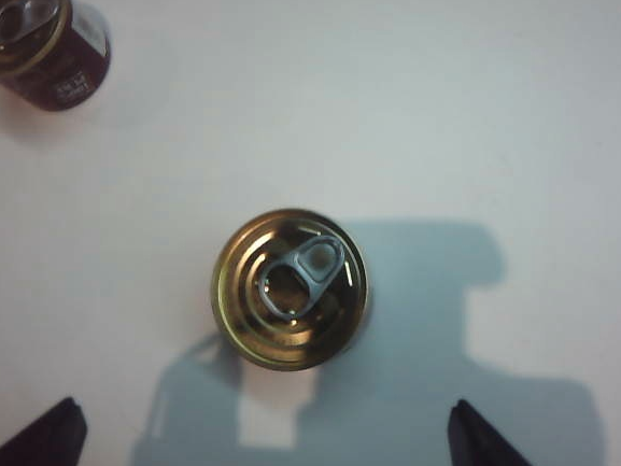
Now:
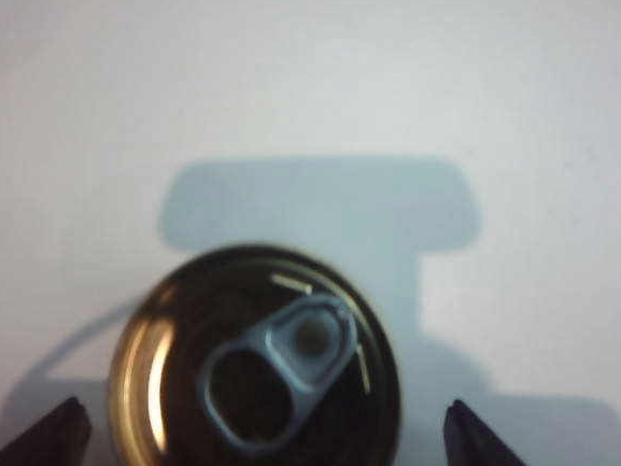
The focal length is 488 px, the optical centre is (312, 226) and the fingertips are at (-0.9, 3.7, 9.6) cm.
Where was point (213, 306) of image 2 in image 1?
[267, 244]
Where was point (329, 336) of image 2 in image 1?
[330, 257]
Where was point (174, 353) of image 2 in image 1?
[248, 270]
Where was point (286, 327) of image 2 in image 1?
[306, 253]
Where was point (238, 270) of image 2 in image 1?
[280, 224]
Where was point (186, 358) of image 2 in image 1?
[254, 274]
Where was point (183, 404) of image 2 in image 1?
[252, 295]
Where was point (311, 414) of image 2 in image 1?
[319, 298]
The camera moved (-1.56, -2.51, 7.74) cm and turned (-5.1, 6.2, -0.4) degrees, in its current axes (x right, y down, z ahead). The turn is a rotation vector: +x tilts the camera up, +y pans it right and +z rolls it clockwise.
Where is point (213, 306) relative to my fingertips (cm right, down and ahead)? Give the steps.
In image 1: (267, 244)
Lens distortion: small
With the camera's turn undone = (267, 244) rotated by (5.1, -6.2, 0.4) degrees = (213, 200)
Shift in y = 200 - 306 = -106 px
Pixels from centre = 200 - 226 = -26 px
Depth = (focal length * move down - pixels from centre * move ahead) / shift = (488 * (-2.51) - (-26) * 7.74) / (-106) = (-1224.88 - (-201.24)) / (-106) = -1023.64 / (-106) = 9.7 cm
Right of the camera = (x - centre x) * depth / focal length = (213 - 312) * 9.7 / 488 = -2.0 cm
Down from the camera = (y - centre y) * depth / focal length = (306 - 226) * 9.7 / 488 = 1.6 cm
Offset = (right, down, depth) - fingertips = (-2.0, 1.6, 9.7) - (-0.9, 3.7, 9.6) = (-1.1, -2.1, 0.1) cm
Between the fingers? no
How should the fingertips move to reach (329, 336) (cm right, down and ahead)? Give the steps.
In image 1: (330, 257)
Lens distortion: small
With the camera's turn undone = (330, 257) rotated by (5.1, -6.2, 0.4) degrees = (277, 213)
Shift in y = 213 - 336 = -123 px
Pixels from centre = 213 - 226 = -13 px
Depth = (focal length * move down - pixels from centre * move ahead) / shift = (488 * (-2.51) - (-13) * 7.74) / (-123) = (-1224.88 - (-100.62)) / (-123) = -1124.26 / (-123) = 9.1 cm
Right of the camera = (x - centre x) * depth / focal length = (329 - 312) * 9.1 / 488 = 0.3 cm
Down from the camera = (y - centre y) * depth / focal length = (336 - 226) * 9.1 / 488 = 2.1 cm
Offset = (right, down, depth) - fingertips = (0.3, 2.1, 9.1) - (-0.9, 3.7, 9.6) = (1.2, -1.6, -0.5) cm
Between the fingers? maybe
